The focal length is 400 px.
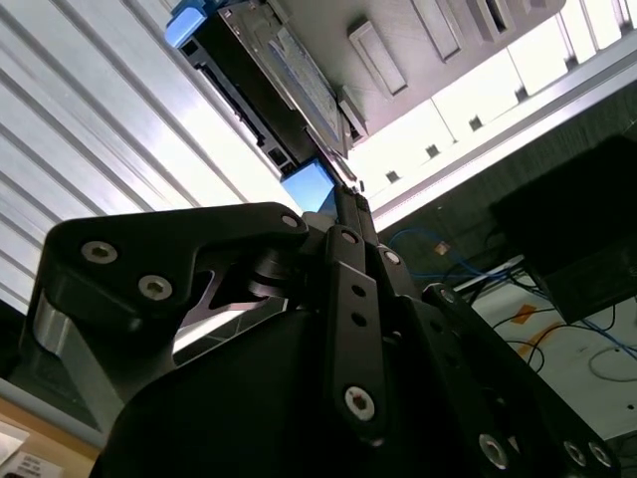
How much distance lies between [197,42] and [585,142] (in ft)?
4.398

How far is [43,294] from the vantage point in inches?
2.92

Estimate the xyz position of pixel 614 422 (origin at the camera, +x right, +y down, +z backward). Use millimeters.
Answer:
(1322, 827, -1735)

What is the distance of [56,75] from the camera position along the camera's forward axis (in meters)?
0.302

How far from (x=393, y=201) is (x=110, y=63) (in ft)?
0.843

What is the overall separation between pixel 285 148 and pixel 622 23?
0.283 metres

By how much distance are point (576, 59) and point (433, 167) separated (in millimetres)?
130

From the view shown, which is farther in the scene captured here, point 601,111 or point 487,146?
point 601,111

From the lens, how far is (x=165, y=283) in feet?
0.251

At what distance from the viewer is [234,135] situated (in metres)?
0.329

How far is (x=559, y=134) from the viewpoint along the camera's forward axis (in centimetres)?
115.6

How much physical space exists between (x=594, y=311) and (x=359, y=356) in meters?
1.238

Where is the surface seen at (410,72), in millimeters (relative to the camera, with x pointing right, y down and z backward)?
(69, -122, -291)

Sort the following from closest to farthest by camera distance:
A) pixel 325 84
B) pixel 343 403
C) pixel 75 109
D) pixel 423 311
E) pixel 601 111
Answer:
pixel 343 403 → pixel 423 311 → pixel 325 84 → pixel 75 109 → pixel 601 111

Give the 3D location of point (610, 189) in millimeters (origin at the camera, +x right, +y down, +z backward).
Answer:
(785, -126, -1044)

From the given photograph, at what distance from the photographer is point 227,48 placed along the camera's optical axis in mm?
152

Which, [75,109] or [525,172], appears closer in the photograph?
[75,109]

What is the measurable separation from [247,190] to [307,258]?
0.255m

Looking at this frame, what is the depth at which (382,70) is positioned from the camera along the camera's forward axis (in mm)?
285

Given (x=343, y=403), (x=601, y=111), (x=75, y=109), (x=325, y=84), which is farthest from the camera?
(x=601, y=111)

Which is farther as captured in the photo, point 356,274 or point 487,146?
point 487,146

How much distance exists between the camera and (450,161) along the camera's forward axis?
0.341m

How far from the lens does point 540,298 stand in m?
1.340
